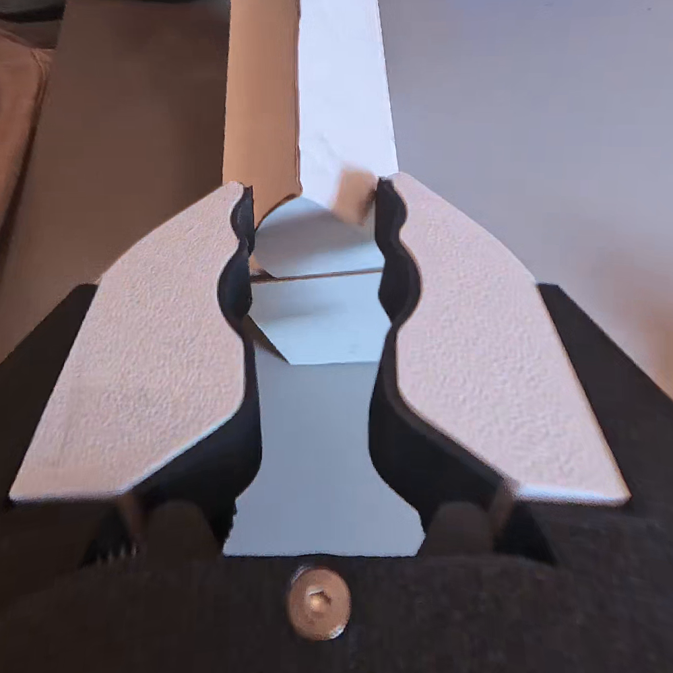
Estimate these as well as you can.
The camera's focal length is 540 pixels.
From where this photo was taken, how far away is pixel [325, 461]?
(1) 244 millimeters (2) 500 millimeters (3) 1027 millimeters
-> (1)
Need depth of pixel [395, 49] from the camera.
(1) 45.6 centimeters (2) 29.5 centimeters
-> (2)
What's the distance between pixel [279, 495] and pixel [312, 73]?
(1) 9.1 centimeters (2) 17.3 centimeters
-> (2)
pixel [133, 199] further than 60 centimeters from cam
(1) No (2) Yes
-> (1)
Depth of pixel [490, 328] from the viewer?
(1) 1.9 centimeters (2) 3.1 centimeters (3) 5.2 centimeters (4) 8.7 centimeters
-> (4)
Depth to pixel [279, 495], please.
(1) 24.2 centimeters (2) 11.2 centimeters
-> (1)
